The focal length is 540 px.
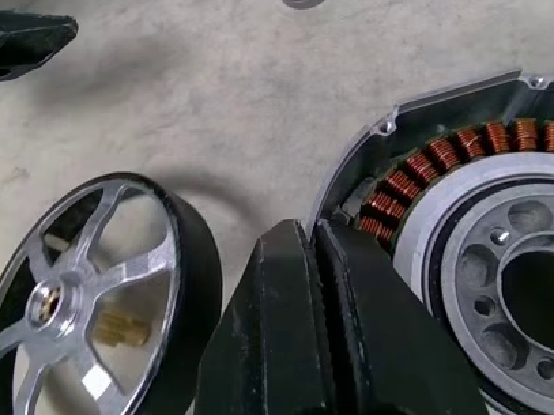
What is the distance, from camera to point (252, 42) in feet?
0.584

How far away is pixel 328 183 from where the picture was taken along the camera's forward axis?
0.426 ft

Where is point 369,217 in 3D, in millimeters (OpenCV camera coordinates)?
(21, 2, 126)

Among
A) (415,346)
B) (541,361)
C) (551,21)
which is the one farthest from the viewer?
(551,21)

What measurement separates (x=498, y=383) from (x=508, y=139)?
0.174 ft

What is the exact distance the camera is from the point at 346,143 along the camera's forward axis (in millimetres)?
159

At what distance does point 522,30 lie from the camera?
0.152 metres

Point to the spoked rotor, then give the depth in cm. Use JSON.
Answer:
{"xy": [94, 328], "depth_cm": 13.9}

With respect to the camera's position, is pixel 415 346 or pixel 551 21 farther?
pixel 551 21

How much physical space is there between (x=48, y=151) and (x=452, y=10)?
0.146 metres

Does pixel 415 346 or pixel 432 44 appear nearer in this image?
pixel 415 346

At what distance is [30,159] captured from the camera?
0.196 m

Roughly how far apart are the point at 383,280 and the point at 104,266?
11.5 centimetres

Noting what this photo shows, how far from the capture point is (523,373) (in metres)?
0.107

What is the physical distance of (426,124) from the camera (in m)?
0.132

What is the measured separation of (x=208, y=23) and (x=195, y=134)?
0.138 feet

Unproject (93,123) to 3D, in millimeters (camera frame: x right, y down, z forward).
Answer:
(-67, -31, 191)

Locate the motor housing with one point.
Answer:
(542, 300)

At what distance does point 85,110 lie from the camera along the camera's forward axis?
193 millimetres
